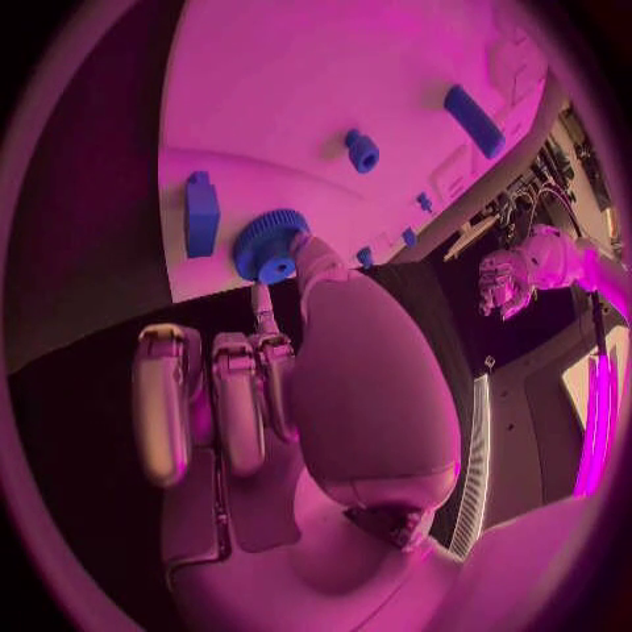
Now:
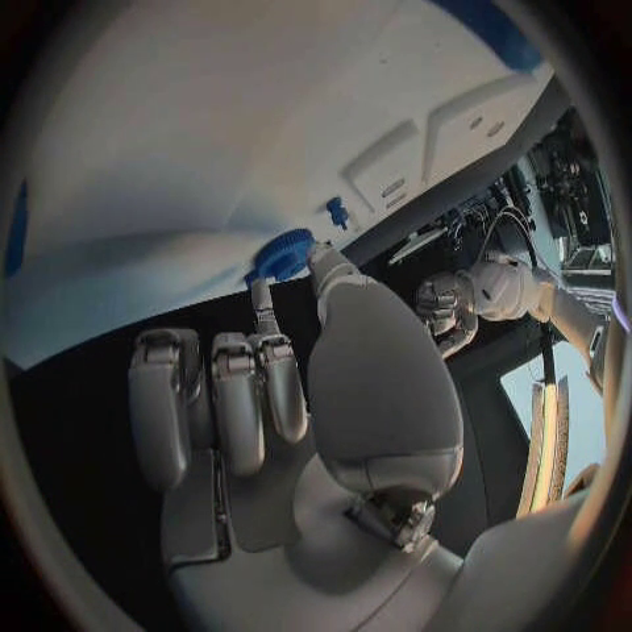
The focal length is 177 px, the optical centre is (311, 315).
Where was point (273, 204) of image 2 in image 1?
[395, 196]
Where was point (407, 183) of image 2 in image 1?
[464, 178]
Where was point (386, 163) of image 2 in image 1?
[452, 169]
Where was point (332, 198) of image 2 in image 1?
[420, 193]
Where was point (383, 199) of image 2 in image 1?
[449, 192]
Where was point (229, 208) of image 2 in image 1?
[381, 195]
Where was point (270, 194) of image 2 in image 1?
[397, 190]
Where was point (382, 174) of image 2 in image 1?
[450, 175]
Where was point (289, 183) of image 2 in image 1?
[407, 184]
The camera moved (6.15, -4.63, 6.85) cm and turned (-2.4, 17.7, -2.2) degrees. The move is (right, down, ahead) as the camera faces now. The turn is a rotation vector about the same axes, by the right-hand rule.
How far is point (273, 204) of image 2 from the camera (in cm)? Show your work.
Same point in image 1: (395, 196)
Lens distortion: too large to triangulate
Estimated depth ≈ 9.6 cm
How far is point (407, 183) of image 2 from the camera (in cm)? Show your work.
Same point in image 1: (464, 178)
Lens distortion: too large to triangulate
Estimated depth ≈ 13.9 cm
